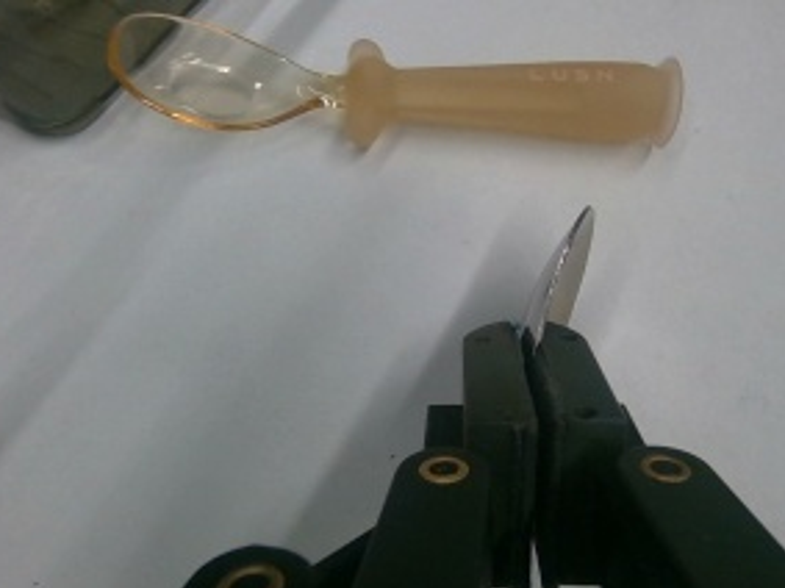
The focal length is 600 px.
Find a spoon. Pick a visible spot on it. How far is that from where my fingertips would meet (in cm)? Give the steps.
Where the fingertips would meet: at (514, 372), depth ≈ 11.4 cm
Spoon: at (206, 76), depth ≈ 15.0 cm
Forward = object depth − fingertip depth = 15.0 − 11.4 = 3.6 cm
Right of the fingertips ≈ -7.4 cm
Down from the fingertips ≈ -7.2 cm
Straight-line distance = √(forward² + right² + down²) = √(3.6² + (-7.4)² + (-7.2)²) = 10.9 cm
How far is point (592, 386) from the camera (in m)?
0.085
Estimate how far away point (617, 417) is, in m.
0.078
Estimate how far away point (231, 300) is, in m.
0.130
